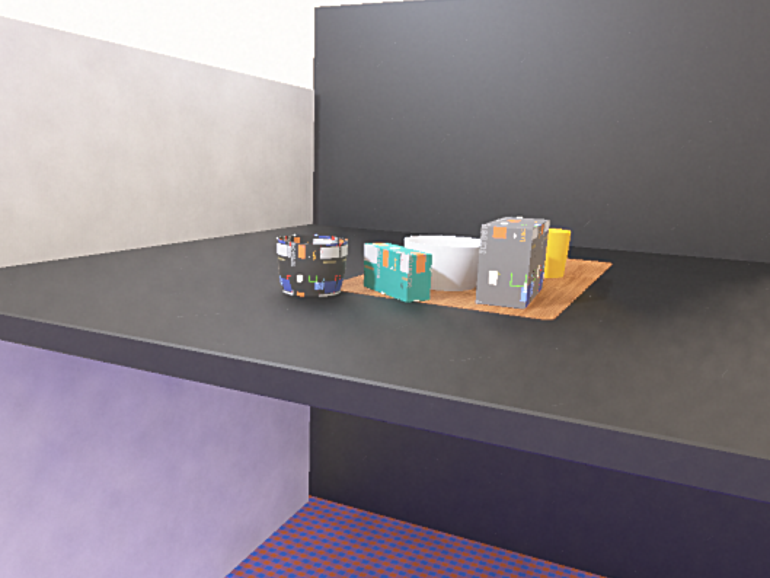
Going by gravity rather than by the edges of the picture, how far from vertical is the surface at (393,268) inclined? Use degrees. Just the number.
0
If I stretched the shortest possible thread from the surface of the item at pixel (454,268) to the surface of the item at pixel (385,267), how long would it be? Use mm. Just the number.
21
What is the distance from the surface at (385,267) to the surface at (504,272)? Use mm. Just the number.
137
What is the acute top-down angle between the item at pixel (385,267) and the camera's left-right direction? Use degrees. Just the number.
59
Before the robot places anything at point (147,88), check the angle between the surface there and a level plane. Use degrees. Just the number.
90
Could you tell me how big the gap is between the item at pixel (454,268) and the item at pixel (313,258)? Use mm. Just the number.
84
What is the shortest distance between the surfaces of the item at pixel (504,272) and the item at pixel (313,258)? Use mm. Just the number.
151
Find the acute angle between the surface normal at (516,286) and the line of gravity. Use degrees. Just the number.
90
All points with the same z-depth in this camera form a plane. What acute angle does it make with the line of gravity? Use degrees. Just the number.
11
